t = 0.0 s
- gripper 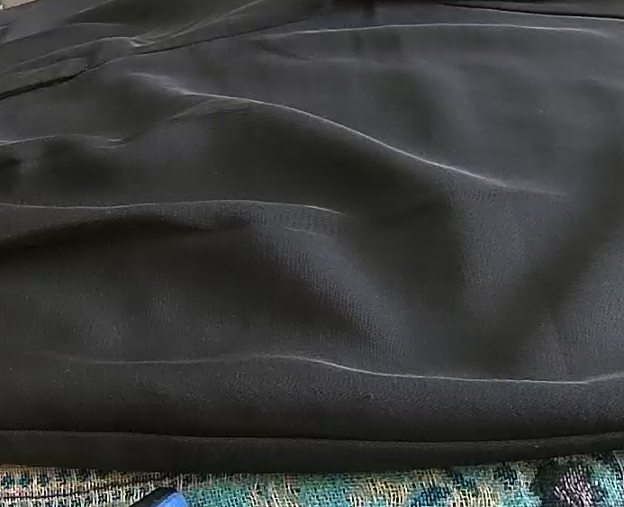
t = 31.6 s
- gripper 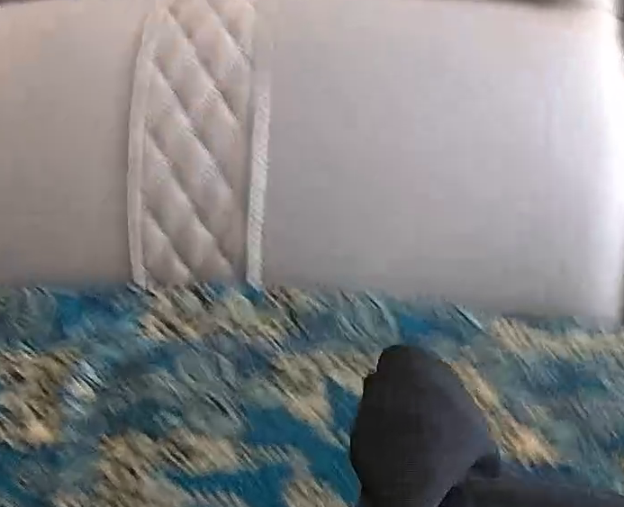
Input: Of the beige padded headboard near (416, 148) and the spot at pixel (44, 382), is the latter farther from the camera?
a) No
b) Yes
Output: a)
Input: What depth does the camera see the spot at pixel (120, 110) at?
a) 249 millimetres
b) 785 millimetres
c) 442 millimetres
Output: c)
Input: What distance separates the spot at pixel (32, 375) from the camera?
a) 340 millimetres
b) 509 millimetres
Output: a)
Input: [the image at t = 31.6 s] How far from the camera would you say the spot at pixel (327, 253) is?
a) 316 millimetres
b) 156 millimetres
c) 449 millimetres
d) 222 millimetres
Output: c)
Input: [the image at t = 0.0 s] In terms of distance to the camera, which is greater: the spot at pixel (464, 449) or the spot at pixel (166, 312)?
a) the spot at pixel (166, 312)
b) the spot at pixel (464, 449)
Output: a)
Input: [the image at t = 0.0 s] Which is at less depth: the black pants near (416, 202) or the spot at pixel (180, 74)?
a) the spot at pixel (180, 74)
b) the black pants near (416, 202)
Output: b)
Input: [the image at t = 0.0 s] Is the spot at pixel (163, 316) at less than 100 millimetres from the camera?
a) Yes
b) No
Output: b)
